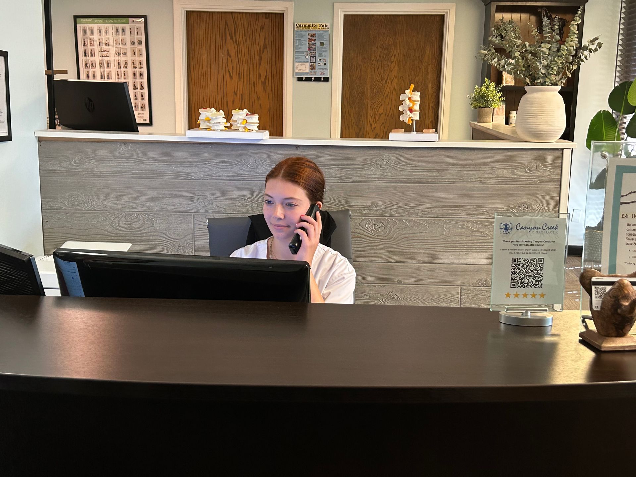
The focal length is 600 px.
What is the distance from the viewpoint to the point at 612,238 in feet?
2.93

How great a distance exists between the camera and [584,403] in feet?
2.52

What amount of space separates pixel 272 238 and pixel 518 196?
127 cm

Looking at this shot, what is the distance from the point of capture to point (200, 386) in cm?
68

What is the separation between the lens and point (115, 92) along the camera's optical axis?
291 centimetres

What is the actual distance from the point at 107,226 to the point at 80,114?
635 mm

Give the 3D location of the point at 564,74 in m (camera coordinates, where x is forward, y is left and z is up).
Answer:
(2.67, -1.09, 0.72)

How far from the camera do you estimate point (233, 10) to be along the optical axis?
5.41m

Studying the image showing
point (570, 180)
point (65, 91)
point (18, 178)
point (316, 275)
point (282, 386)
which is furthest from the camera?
point (570, 180)

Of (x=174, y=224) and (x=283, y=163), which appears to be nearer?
(x=283, y=163)

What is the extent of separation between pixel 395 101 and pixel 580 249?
6.90ft

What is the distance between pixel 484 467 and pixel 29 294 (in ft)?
2.60

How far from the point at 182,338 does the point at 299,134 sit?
493cm

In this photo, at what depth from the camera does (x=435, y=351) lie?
2.64 feet

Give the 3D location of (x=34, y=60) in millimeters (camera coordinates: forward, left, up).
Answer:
(2686, 1260, 790)

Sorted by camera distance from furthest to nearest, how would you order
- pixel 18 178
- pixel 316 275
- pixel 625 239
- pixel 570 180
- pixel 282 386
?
1. pixel 570 180
2. pixel 18 178
3. pixel 316 275
4. pixel 625 239
5. pixel 282 386

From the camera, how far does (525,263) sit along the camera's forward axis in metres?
0.93

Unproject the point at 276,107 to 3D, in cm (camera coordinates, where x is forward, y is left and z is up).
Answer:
(564, 39, 123)

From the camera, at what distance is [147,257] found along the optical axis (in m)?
0.98

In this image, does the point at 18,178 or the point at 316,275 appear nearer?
the point at 316,275

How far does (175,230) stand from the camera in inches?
111

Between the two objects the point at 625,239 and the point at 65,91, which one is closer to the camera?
the point at 625,239

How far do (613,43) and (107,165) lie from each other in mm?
4609
